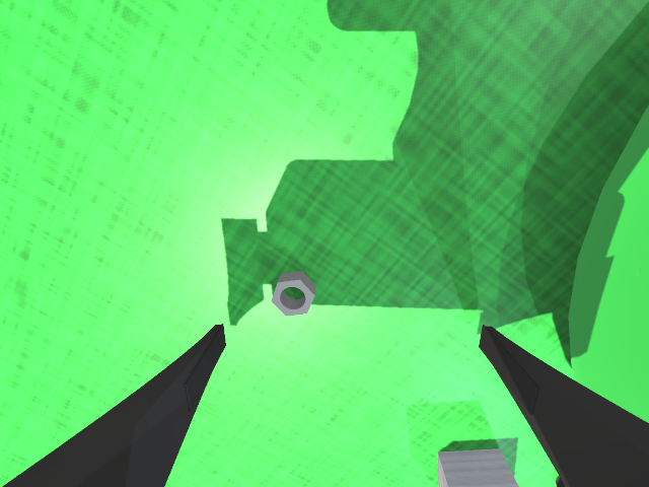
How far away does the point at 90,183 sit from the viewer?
0.118 meters

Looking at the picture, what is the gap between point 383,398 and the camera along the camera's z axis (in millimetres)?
148

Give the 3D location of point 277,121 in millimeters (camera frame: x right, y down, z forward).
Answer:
(-17, -44, 107)

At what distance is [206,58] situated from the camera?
10.1cm

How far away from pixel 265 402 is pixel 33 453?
149 mm

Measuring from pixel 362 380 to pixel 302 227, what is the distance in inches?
3.26

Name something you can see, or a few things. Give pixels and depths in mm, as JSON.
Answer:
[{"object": "nut", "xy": [290, 302], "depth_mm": 128}]

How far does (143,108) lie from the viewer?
0.108m

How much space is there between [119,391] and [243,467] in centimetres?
8.2

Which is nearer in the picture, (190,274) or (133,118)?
(133,118)

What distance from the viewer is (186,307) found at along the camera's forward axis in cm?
13.6

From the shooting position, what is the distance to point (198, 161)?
11.3 centimetres

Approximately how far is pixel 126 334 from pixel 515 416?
0.196m

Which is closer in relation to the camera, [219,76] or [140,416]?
[140,416]

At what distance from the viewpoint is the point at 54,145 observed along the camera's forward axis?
0.373 feet

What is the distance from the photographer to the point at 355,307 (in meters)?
0.132

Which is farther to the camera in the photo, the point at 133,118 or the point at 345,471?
the point at 345,471

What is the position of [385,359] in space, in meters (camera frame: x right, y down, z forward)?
(0.029, 0.055, 0.140)
